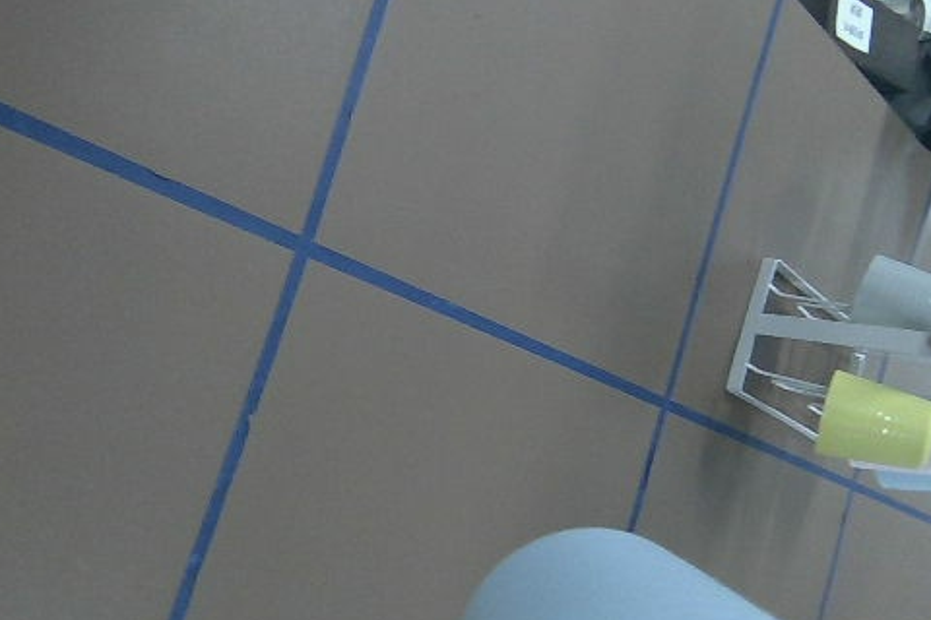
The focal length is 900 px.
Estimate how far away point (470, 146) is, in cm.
59.5
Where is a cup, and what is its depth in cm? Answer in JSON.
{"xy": [875, 423], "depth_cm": 74.0}
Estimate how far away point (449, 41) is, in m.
0.575
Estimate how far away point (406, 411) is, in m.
0.581
